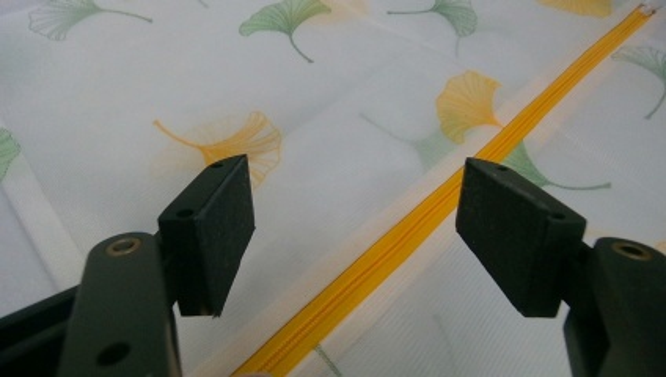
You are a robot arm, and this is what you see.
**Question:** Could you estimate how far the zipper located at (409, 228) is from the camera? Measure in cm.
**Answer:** 14.2

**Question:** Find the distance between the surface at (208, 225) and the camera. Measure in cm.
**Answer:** 7.4

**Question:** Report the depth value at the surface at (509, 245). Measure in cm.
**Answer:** 8.3

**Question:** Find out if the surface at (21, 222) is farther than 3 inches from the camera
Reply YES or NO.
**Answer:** YES.

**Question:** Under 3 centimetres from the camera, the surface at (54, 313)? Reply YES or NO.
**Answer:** NO.

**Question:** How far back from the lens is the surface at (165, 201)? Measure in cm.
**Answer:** 13.8

